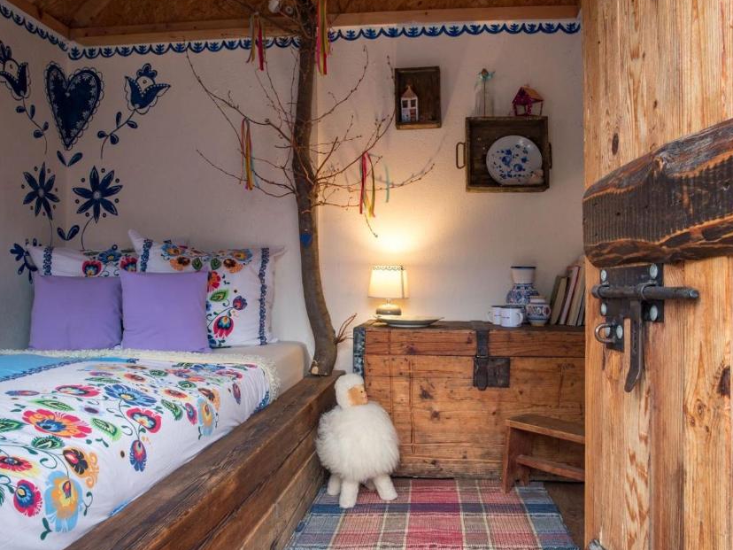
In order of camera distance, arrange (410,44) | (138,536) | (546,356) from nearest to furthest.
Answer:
(138,536) → (546,356) → (410,44)

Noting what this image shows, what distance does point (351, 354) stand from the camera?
3197 mm

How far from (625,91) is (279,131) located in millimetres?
2141

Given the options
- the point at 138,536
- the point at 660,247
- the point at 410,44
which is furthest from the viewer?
the point at 410,44

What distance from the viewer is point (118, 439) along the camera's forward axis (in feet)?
4.60

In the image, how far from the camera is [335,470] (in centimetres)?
243

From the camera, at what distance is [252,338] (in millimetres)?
2877

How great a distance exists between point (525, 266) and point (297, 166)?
1.32 m

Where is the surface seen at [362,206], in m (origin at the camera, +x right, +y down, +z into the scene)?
(-0.02, -0.38, 3.14)

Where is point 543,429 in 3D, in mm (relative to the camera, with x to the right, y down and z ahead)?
(748, 651, 2366)

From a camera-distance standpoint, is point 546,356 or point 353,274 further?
point 353,274

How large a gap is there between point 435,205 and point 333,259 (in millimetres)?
655

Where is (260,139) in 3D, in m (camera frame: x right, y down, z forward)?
(-0.60, -0.77, 3.23)

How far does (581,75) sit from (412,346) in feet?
5.70

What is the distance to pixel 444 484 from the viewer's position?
8.76 ft

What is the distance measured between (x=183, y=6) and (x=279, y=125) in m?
0.91

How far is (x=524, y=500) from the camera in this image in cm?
248

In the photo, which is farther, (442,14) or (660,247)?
(442,14)

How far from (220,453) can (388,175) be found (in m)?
1.88

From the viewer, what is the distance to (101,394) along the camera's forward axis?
5.25 feet

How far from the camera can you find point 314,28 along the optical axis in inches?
117

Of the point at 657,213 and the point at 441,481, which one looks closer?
the point at 657,213

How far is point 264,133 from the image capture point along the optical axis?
10.6ft
